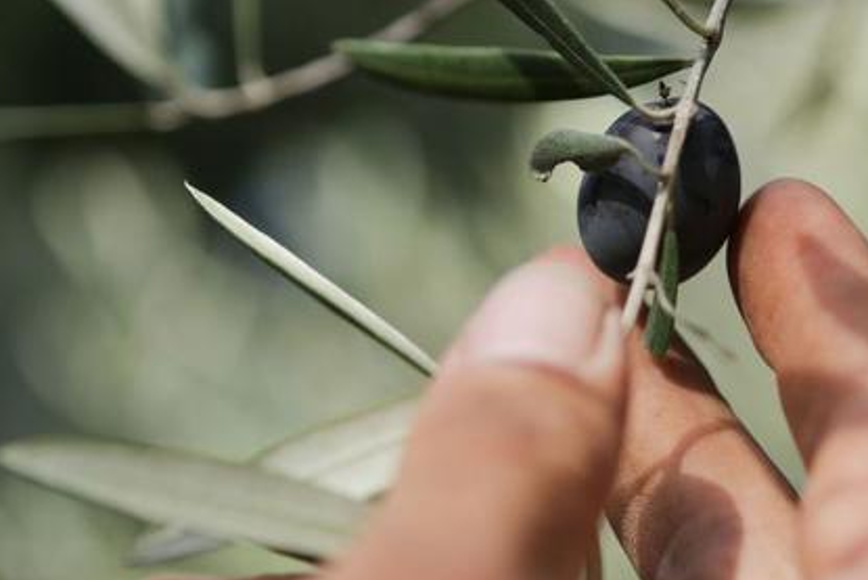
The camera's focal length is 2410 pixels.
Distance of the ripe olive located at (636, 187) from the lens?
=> I'd estimate 26.9 centimeters.
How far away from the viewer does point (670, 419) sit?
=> Roughly 29.6 centimeters.
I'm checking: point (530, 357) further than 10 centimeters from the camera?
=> yes
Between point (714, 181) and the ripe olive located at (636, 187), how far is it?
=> They're about 0.9 centimeters apart.
